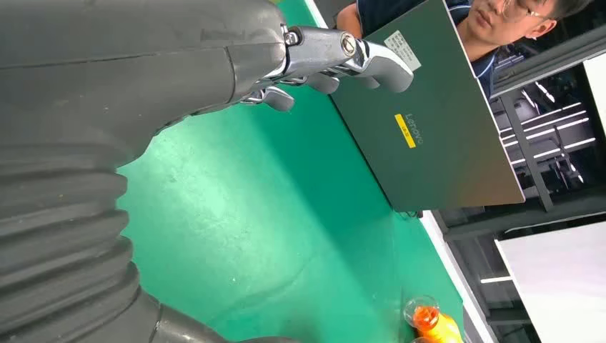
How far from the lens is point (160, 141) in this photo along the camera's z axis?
27.0 cm
